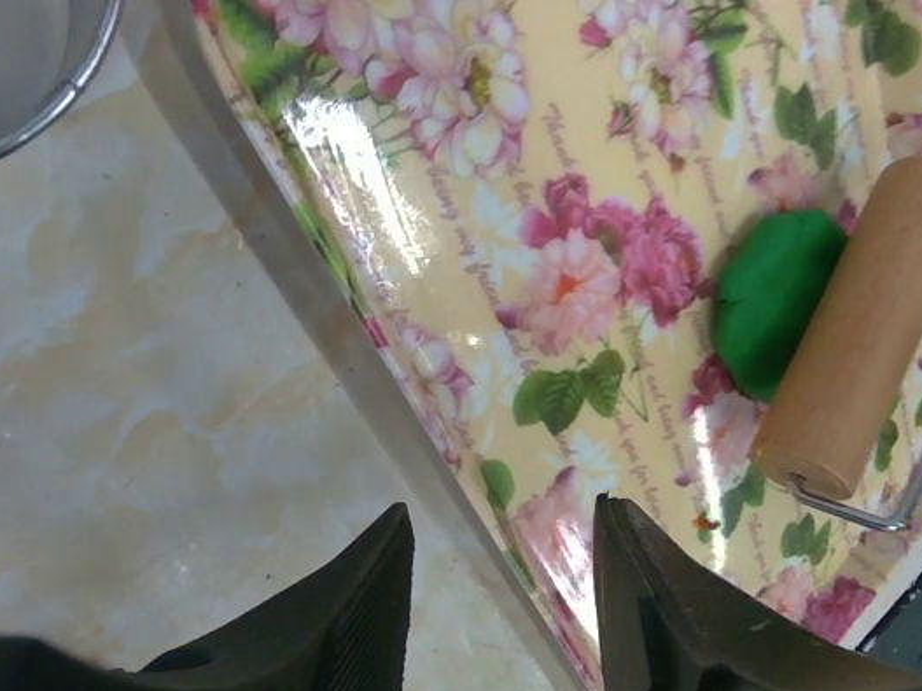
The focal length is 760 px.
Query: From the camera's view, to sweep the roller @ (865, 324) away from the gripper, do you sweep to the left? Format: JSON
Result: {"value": "no"}
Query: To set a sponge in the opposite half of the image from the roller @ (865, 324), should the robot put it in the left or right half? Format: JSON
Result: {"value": "left"}
